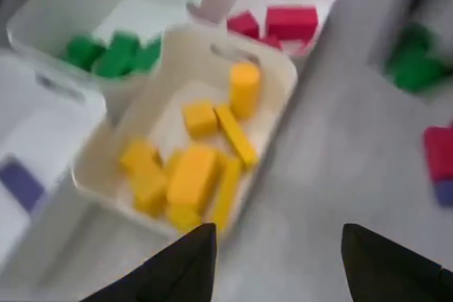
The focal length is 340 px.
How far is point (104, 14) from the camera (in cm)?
42.7
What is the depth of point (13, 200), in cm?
34.3
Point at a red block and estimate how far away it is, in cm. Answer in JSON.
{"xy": [439, 139], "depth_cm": 37.0}
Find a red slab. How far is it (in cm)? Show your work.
Pixel: (292, 21)
Endpoints: (266, 23), (318, 23)
Span in pixels = 318 - 266 = 52 px
True span: about 6.3 cm
Distance = focal length * true span / span in pixels = 340 * 6.3 / 52 = 41.2 cm
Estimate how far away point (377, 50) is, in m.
0.438
